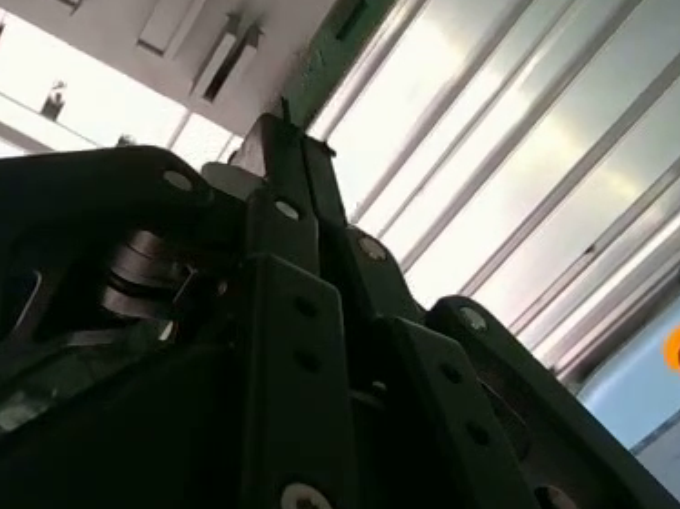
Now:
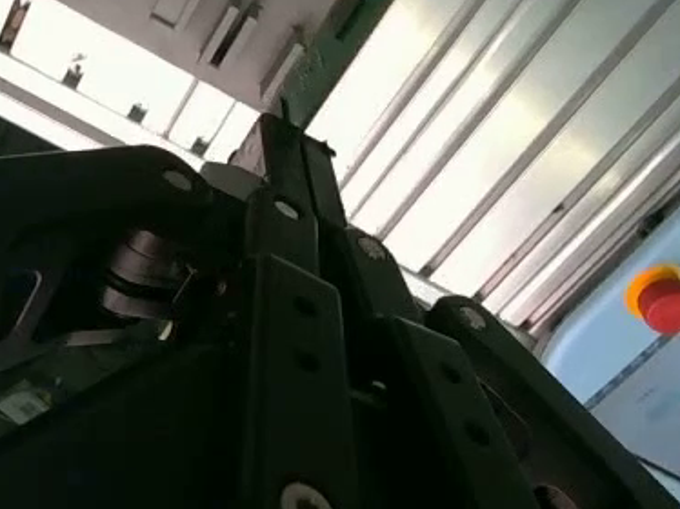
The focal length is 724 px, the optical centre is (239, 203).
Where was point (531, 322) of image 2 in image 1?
[559, 368]
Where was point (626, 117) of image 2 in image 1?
[665, 155]
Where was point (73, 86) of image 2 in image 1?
[53, 117]
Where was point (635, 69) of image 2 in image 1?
[679, 101]
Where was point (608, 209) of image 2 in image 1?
[643, 253]
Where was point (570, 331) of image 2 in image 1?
[602, 383]
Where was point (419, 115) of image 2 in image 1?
[436, 150]
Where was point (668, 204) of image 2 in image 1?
out of view
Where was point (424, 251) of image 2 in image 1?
[440, 296]
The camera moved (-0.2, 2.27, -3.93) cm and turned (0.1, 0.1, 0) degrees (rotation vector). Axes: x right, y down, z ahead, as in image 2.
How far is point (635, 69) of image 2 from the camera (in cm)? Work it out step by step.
Match in image 1: (679, 101)
Lens distortion: small
Corrected for the turn = (679, 101) rotated by (-0.1, -0.1, 0) degrees = (677, 102)
Shift in x = 677 - 635 = 42 px
Pixels from centre = 677 - 239 = 438 px
Depth = (focal length · move right - pixels from centre · move ahead) / shift = (724 · (-0.2) - 438 · (-3.93)) / 42 = (-144.8 - (-1721.34)) / 42 = 1576.54 / 42 = 37.5 cm
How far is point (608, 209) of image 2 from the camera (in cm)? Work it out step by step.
Match in image 1: (643, 253)
Lens distortion: small
Corrected for the turn = (643, 253) rotated by (-0.1, -0.1, 0) degrees = (641, 254)
Shift in y = 254 - 209 = 45 px
Pixels from centre = 254 - 203 = 51 px
Depth = (focal length · move down - pixels from centre · move ahead) / shift = (724 · 2.27 - 51 · (-3.93)) / 45 = (1643.48 - (-200.43)) / 45 = 1843.91 / 45 = 41.0 cm
